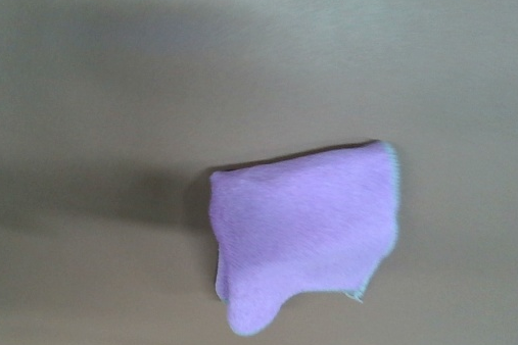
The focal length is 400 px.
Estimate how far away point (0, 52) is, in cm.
22.2
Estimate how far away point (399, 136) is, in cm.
24.7
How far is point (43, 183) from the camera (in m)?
0.26
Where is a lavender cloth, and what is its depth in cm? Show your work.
Pixel: (305, 223)
Endpoints: (219, 256), (396, 222)
Span in pixels = sqrt((396 - 219)**2 + (256 - 222)**2) = 180 px
True span ~ 11.3 cm
Distance = focal length * true span / span in pixels = 400 * 11.3 / 180 = 25.1 cm
